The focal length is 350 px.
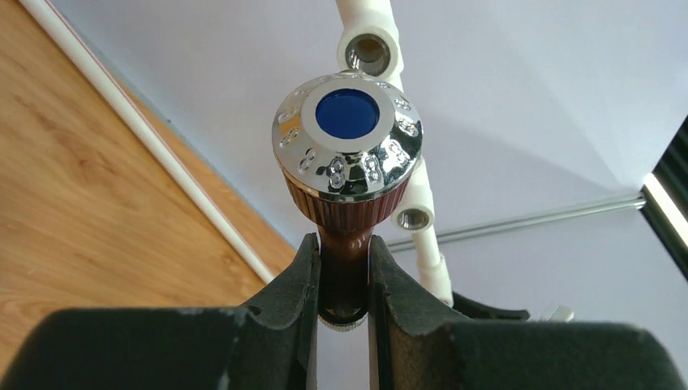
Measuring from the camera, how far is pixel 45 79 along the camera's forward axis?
1.317ft

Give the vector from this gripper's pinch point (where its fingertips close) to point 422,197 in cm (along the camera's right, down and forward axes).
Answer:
(6.4, -1.9, 15.6)

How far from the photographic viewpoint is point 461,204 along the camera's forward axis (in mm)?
916

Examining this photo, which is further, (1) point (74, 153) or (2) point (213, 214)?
(2) point (213, 214)

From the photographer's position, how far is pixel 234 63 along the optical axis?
0.538m

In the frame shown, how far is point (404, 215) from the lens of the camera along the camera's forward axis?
0.317 meters

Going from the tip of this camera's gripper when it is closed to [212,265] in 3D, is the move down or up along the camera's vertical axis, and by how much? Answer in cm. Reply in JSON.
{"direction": "down", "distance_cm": 10.3}

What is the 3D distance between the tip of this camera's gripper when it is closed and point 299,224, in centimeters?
79.9

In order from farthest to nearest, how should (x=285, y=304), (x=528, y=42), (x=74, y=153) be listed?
(x=528, y=42) → (x=74, y=153) → (x=285, y=304)

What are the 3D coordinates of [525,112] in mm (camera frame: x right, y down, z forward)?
(335, -164, 667)

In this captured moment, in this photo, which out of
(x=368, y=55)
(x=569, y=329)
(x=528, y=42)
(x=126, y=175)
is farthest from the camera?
(x=528, y=42)

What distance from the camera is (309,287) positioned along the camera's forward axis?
9.0 centimetres

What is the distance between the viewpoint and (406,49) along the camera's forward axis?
0.542 metres

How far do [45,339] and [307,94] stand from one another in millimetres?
79

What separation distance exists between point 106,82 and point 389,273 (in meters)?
0.532

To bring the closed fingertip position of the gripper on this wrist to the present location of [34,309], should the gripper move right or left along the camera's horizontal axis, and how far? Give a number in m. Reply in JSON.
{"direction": "left", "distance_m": 0.310}

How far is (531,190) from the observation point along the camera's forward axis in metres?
0.884

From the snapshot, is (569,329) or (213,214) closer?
(569,329)

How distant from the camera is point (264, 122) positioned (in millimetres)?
640

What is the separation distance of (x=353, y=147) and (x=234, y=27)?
0.493 meters

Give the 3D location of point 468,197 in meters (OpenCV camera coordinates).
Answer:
(0.300, -0.004, 0.890)

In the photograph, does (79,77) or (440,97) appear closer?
(79,77)

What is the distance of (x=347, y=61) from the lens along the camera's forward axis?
21.4 cm

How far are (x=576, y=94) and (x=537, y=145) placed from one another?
0.442 ft

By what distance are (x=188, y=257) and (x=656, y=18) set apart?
82.7cm

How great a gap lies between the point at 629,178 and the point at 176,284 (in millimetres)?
1035

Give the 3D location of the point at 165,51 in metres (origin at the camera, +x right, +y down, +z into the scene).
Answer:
(-0.275, -0.217, 0.514)
